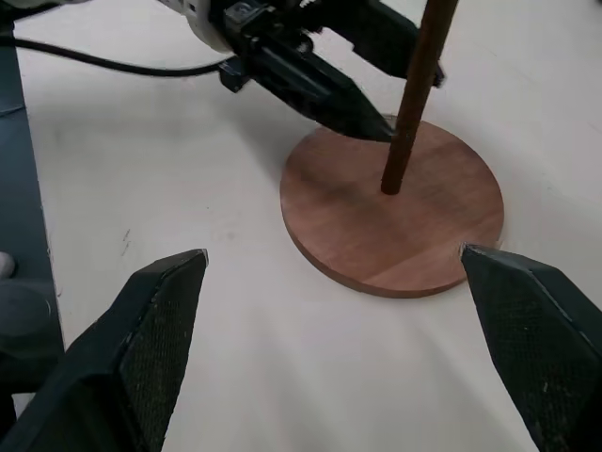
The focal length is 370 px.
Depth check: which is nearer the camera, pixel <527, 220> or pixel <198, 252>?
Pixel <198, 252>
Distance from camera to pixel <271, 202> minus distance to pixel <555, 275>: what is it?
Approx. 17.0 centimeters
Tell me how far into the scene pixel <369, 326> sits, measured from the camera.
Approx. 19.9 centimeters
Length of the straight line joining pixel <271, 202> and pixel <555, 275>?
Approx. 18.5 centimeters
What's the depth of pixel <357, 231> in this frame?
Approx. 22.1 centimeters
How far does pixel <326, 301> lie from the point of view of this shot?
Approx. 20.7 centimeters
